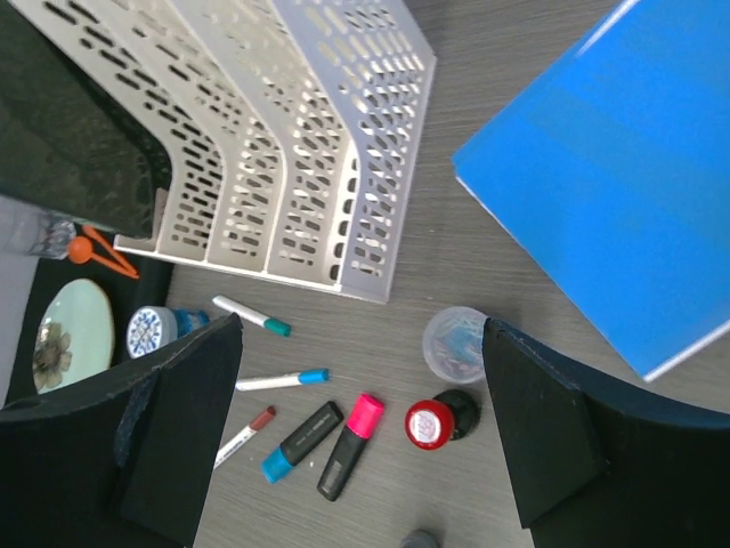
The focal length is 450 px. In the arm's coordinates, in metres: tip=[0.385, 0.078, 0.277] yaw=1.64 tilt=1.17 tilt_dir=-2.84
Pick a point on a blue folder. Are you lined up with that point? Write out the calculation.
Blue folder: pixel (601, 168)
Going straight down, the gripper lands at: (512, 360)
Error right in the image: about 0.081 m
Error up in the image: about 0.149 m
Image right, in the arm's axes = (cos(yaw), sin(yaw)) = (cos(1.64), sin(1.64)) = (-0.069, 0.998)
Image up, in the arm's axes = (-sin(yaw), cos(yaw)) = (-0.998, -0.069)
Move = error right * image right + error up * image up = 0.081 * (-0.069, 0.998) + 0.149 * (-0.998, -0.069) = (-0.154, 0.071) m
New position = tip + move = (0.385, 0.078) + (-0.154, 0.071) = (0.231, 0.149) m
Length of the move = sqrt((-0.154)^2 + 0.071^2) = 0.170 m
Lined up (within 0.02 m)? 0.170 >= 0.02, so no
